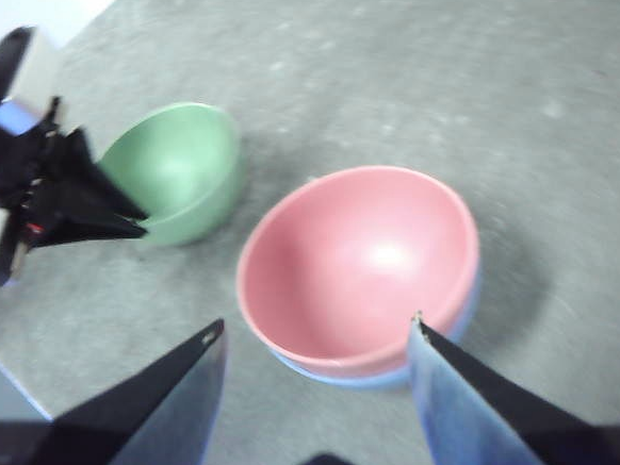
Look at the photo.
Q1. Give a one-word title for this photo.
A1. Bowls

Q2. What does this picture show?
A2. A wrist-camera view of a pink bowl stacked in a blue one on a grey surface, with a green bowl nearby and a black gripper reaching it from the left.

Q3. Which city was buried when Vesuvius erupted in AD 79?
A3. Pompeii

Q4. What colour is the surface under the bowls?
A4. Mottled grey

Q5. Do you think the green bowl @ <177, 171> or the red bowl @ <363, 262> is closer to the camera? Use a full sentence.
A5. Comparing how far the green bowl @ <177, 171> and the red bowl @ <363, 262> are from the camera, the nearer is the red bowl.

